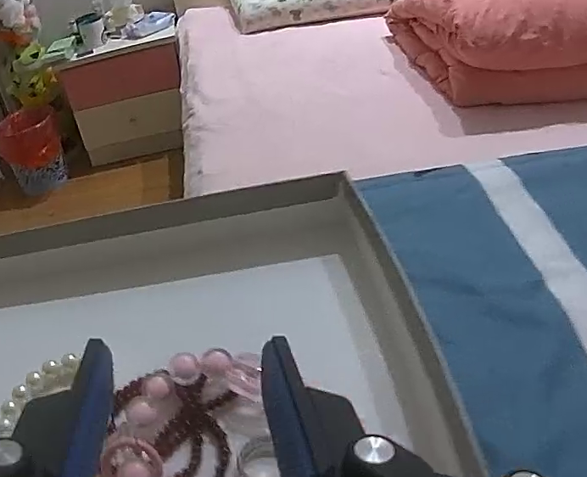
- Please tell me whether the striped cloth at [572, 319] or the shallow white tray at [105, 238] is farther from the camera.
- the shallow white tray
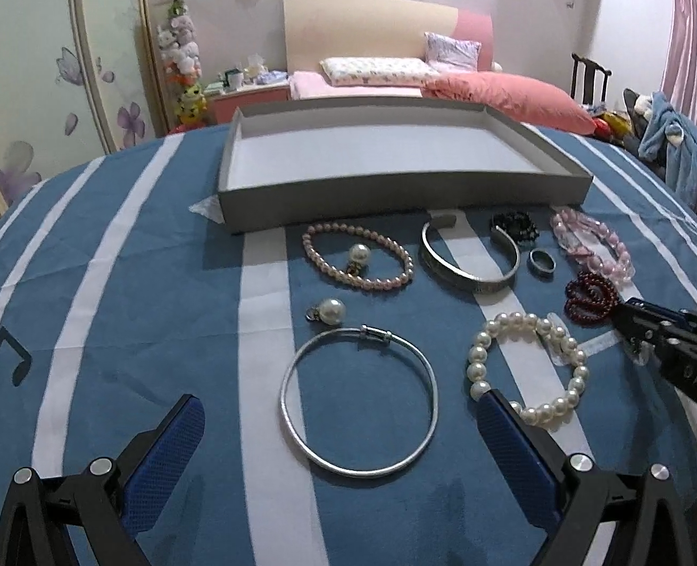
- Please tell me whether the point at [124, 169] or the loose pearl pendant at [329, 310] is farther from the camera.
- the point at [124, 169]
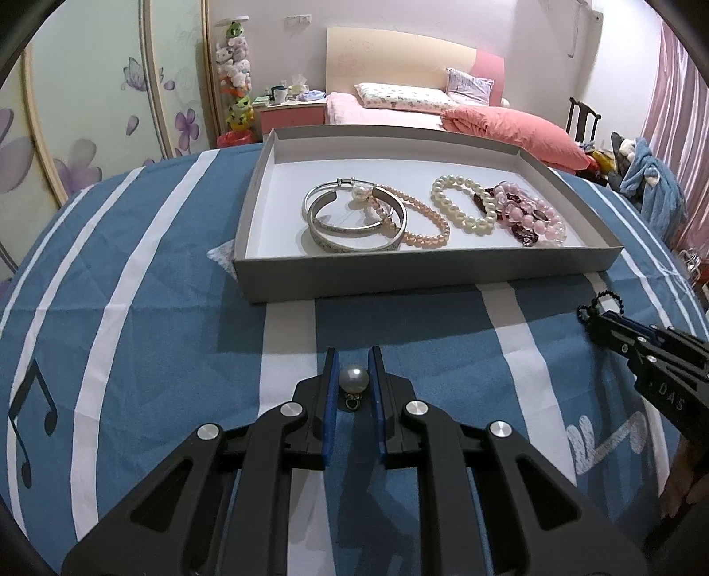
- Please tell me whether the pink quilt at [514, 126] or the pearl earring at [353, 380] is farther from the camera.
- the pink quilt
